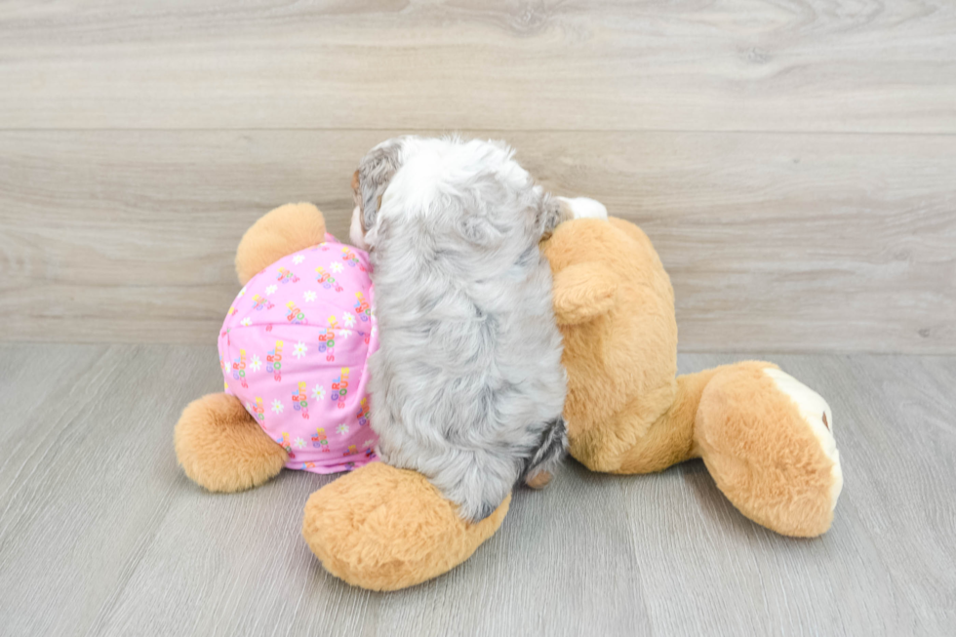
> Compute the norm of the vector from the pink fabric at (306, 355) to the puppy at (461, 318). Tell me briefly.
~12.9 centimeters
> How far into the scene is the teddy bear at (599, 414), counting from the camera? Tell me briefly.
About 69.2 centimeters from the camera.
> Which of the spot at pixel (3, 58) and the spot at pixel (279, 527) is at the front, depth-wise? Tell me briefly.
It looks like the spot at pixel (279, 527) is nearer.
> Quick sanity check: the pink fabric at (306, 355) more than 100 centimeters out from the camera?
No.
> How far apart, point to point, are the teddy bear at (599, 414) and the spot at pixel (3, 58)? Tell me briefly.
About 57.5 centimeters.
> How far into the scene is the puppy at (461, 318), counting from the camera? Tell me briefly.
That's 61.5 centimeters.
